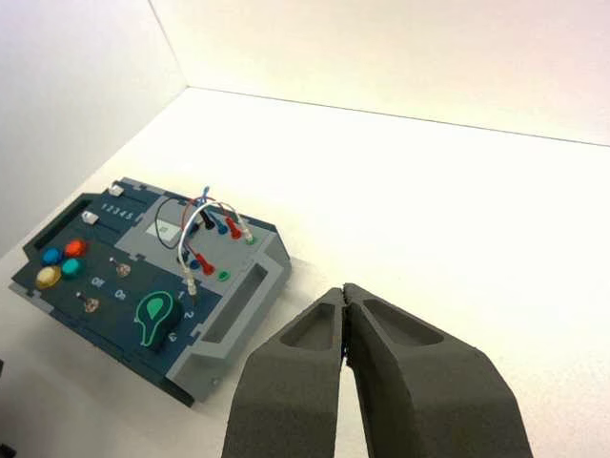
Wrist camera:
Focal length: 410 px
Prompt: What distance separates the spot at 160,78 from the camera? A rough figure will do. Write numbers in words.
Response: ninety-two centimetres

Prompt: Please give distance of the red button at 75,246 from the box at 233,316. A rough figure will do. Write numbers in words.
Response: twenty-six centimetres

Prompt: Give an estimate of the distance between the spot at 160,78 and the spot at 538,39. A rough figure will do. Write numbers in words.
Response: seventy-six centimetres

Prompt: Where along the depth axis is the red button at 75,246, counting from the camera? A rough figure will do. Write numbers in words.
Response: fifty-six centimetres

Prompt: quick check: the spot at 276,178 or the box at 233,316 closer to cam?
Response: the box at 233,316

